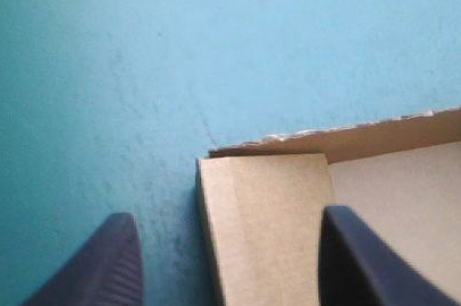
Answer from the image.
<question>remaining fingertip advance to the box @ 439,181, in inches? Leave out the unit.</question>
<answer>9.7</answer>
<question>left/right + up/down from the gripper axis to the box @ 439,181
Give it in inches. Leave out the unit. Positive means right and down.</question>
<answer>(5.9, 4.7)</answer>
